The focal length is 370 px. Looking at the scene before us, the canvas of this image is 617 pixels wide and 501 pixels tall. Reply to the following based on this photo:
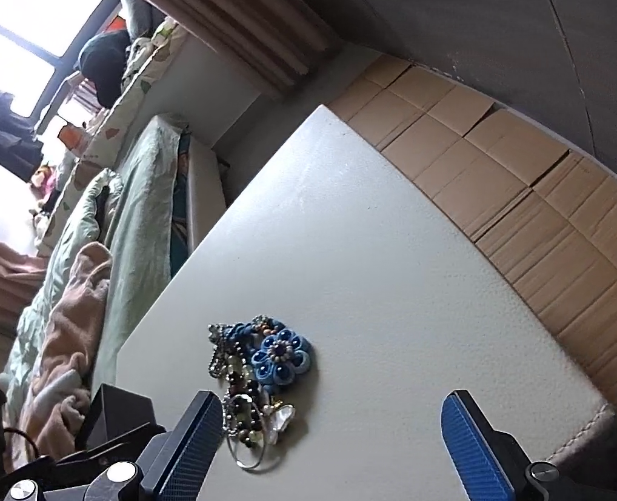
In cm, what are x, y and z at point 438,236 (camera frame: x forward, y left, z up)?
(18.7, -6.7, 0.8)

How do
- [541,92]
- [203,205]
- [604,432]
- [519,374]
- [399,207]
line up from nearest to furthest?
[604,432], [519,374], [399,207], [541,92], [203,205]

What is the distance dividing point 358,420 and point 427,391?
0.135ft

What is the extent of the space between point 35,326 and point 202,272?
1.128 meters

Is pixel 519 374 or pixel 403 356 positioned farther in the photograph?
pixel 403 356

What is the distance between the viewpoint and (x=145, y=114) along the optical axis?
1604 millimetres

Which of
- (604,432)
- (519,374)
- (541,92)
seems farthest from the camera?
(541,92)

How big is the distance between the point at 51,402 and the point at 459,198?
86.6 cm

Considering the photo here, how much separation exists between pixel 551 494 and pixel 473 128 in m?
0.888

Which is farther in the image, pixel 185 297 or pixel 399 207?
pixel 185 297

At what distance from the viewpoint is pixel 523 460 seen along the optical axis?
0.223ft

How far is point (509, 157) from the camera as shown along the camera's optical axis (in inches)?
27.16

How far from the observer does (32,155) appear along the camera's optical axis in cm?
185.0

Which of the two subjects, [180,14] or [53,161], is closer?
[180,14]

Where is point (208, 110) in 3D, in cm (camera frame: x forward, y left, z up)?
(170.6, 48.9, 69.6)

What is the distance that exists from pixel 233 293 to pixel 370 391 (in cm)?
17.4

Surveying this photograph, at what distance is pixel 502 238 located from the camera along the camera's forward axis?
2.045ft

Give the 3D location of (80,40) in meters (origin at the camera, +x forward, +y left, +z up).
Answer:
(1.943, 1.577, 1.515)

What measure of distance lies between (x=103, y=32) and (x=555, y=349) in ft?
8.948

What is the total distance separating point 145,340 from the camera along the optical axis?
0.423 meters

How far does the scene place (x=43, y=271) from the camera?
1764 millimetres

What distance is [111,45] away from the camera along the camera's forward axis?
167.3cm

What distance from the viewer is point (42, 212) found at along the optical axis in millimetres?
2043
